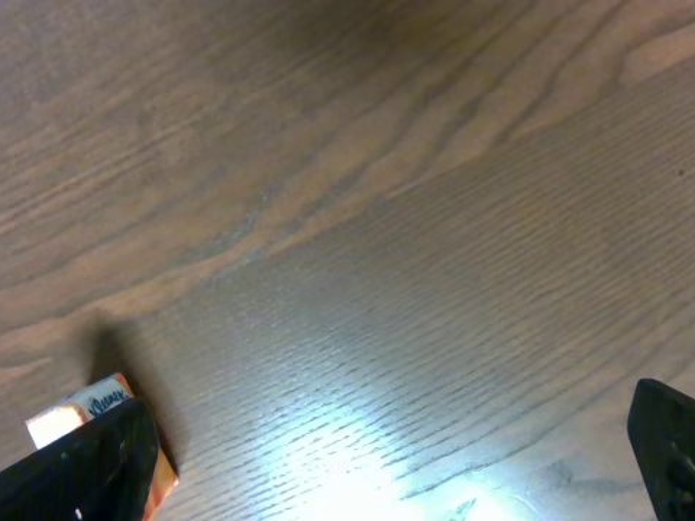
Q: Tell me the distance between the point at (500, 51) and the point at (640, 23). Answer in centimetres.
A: Somewhere around 8.0 centimetres.
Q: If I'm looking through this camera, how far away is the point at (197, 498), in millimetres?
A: The depth is 285 millimetres.
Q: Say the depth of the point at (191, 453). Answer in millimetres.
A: 283 millimetres or so.
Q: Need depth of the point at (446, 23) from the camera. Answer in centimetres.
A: The point at (446, 23) sits about 25.6 centimetres away.
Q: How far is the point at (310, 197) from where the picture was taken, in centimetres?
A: Roughly 26.8 centimetres.
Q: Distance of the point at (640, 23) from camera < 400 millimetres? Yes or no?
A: Yes
